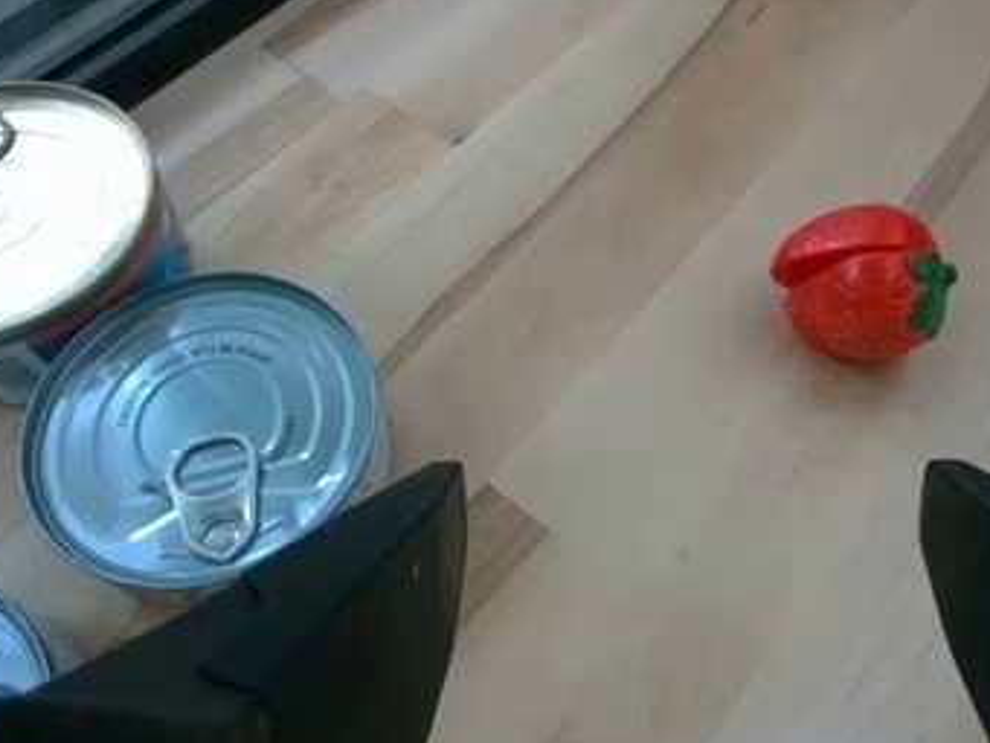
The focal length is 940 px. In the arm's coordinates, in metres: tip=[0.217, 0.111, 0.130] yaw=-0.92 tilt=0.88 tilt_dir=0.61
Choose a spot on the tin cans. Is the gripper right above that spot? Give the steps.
Tin cans: at (201, 428)
Going straight down, the gripper lands at: (630, 703)
Error right in the image ≈ -0.108 m
Error up in the image ≈ 0.058 m
Image right, in the arm's axes = (cos(yaw), sin(yaw)) = (cos(-0.92), sin(-0.92)) = (0.606, -0.796)
Image up, in the arm's axes = (-sin(yaw), cos(yaw)) = (0.796, 0.606)
Move = error right × image right + error up × image up = -0.108 × (0.606, -0.796) + 0.058 × (0.796, 0.606) = (-0.019, 0.121) m
New position = tip + move = (0.217, 0.111) + (-0.019, 0.121) = (0.198, 0.232) m
Distance to move = √((-0.019)² + 0.121²) = 0.122 m
Lined up (within 0.02 m)? 0.122 ≥ 0.02, so no
